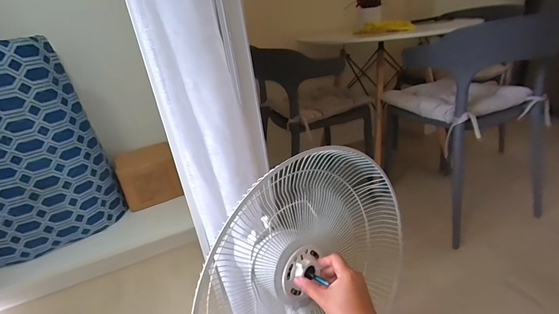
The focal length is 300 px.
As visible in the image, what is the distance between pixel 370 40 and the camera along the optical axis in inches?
52.46

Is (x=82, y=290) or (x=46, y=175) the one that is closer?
(x=46, y=175)

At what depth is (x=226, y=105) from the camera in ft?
1.776

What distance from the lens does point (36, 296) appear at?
1178mm

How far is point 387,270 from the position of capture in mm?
628

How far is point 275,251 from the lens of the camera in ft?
1.998

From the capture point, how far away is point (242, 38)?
55.5 centimetres

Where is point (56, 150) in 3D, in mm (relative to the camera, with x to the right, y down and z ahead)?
(-806, -24, 1078)

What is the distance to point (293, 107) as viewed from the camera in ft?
3.810

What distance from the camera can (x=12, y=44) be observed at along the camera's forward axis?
92.7 centimetres

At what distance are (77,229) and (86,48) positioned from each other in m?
0.782

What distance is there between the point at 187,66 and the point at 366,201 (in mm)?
427

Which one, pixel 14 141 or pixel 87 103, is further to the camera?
pixel 87 103

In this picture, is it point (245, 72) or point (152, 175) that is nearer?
point (245, 72)

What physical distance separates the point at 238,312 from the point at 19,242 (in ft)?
3.154

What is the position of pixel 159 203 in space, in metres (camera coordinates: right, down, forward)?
(-0.573, 0.223, 1.423)

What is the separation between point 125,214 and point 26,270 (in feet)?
1.326

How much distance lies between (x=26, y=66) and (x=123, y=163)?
0.491 meters

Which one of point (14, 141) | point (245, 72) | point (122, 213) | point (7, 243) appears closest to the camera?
point (245, 72)

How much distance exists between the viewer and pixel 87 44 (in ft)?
4.309

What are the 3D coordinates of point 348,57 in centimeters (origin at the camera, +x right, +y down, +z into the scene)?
(34.8, -50.5, 151.3)

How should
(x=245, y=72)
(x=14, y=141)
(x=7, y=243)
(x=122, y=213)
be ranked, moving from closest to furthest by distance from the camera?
(x=245, y=72) < (x=14, y=141) < (x=7, y=243) < (x=122, y=213)

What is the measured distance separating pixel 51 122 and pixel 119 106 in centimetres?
43.5
